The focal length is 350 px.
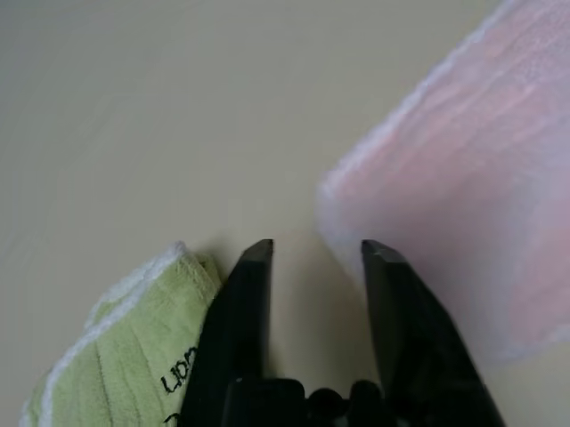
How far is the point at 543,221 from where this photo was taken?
0.477 feet

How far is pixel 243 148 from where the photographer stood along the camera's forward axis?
0.238m

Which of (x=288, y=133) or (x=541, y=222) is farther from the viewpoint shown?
(x=288, y=133)

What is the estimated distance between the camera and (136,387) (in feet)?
0.540

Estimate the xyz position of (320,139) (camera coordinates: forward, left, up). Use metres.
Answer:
(0.212, -0.020, 0.047)

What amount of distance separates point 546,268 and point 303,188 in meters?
0.121

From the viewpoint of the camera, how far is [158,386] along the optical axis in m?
0.163

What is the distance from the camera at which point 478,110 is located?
0.567 feet

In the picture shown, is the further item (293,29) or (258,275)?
(293,29)

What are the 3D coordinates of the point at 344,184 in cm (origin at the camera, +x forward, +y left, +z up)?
(19.5, -3.2, 1.8)

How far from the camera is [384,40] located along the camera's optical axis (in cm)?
21.4

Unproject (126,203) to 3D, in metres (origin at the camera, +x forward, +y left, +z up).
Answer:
(0.278, 0.128, 0.011)

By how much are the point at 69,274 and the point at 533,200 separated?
0.316 m

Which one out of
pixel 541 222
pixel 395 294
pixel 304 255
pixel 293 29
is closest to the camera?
pixel 395 294

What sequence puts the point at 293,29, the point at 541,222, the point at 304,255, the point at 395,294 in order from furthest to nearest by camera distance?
the point at 293,29, the point at 304,255, the point at 541,222, the point at 395,294

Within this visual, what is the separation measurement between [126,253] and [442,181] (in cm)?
21.8

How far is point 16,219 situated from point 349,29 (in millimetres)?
363

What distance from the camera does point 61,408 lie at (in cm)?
17.4

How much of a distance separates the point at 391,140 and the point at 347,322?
99 mm

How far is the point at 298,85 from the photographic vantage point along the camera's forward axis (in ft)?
0.767

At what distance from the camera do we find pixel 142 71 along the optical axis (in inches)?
13.08

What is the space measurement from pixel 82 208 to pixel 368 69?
260 mm

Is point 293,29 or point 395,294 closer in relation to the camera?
point 395,294
